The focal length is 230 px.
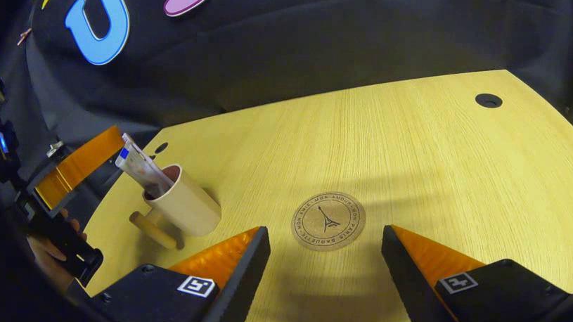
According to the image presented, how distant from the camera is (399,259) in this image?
107 mm

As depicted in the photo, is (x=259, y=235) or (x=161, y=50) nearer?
(x=259, y=235)

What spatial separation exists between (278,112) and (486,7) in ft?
1.858

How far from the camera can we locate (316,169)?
1.135 ft

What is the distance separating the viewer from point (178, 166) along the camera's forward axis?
0.304 m

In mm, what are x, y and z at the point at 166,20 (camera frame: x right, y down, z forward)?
(-283, -328, 351)

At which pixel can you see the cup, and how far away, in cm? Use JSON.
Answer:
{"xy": [184, 205], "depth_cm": 27.8}

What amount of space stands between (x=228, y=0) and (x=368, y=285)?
21.01 inches

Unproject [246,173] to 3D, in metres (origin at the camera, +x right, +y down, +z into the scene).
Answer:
(-0.072, 0.026, 0.404)

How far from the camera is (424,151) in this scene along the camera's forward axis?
280 mm

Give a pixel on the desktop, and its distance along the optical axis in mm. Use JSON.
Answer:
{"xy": [434, 170], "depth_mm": 250}

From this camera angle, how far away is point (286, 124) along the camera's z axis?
0.482m

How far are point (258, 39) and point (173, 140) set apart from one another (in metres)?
0.445

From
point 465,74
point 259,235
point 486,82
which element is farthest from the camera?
point 465,74

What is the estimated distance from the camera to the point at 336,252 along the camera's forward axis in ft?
0.757

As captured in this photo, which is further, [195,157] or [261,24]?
[195,157]

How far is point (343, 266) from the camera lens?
0.213 m

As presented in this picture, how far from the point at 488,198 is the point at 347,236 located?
176mm

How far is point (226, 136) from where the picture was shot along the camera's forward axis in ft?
1.783

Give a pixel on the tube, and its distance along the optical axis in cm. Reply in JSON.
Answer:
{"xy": [142, 169], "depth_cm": 25.7}

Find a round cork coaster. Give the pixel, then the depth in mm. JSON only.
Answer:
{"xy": [328, 220], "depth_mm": 267}
